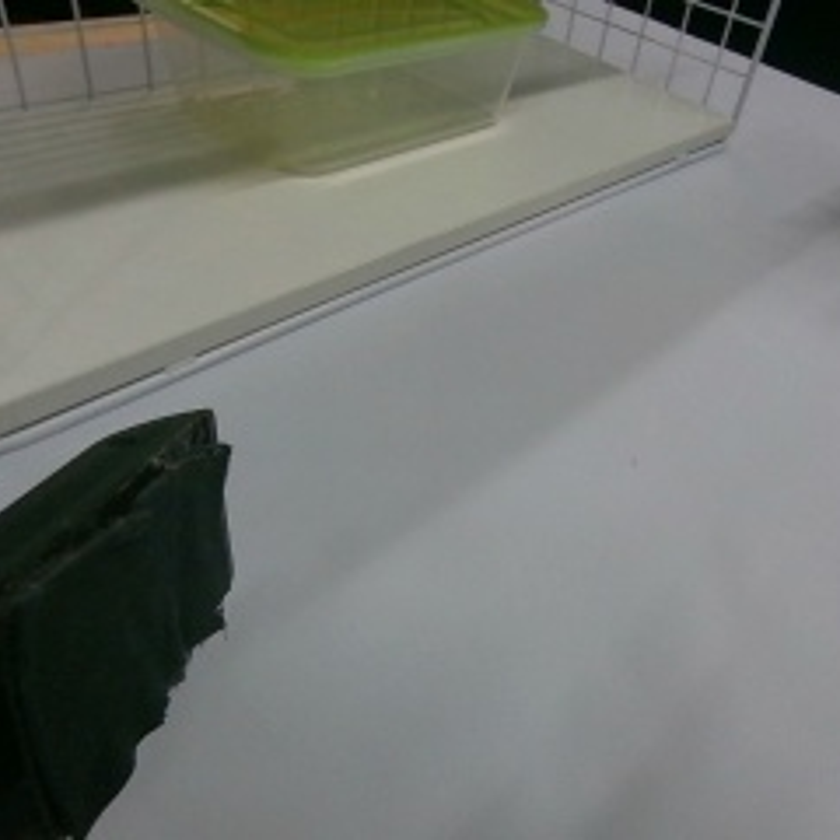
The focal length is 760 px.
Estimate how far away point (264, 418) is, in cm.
21.6
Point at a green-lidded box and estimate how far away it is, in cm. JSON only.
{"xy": [337, 82], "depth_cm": 27.6}
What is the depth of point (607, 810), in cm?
15.2
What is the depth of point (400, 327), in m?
0.26
